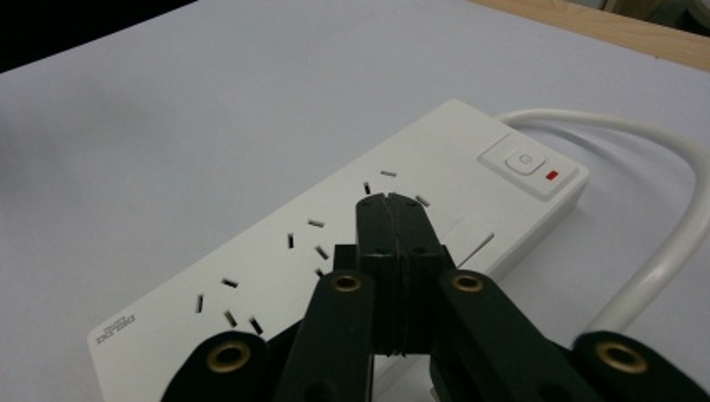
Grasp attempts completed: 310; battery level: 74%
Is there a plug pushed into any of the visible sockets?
No, none of the visible sockets has a plug in it.
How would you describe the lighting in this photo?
Dim and fairly even
Ranking pixel (168,36) and pixel (384,310) by distance from the camera, which comes out farther?
pixel (168,36)
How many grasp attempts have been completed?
310 grasp attempts
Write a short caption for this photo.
A closed black gripper hovers over a white power strip on a pale surface.
What is the distance between the camera and the switch at pixel (524,161)?
~171 millimetres
